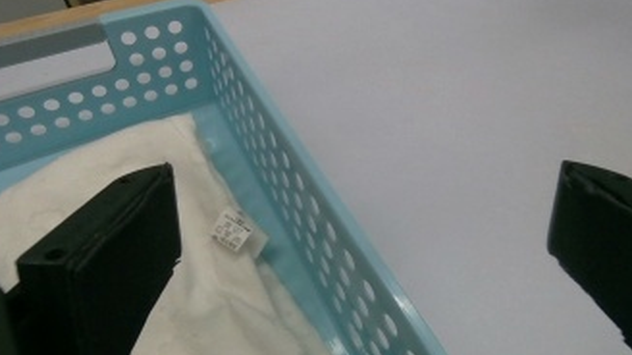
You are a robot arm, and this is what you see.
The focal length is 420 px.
**The small tag seen at (234, 230) — how wide is it in reality? Report lengths in inches.**
0.7 inches

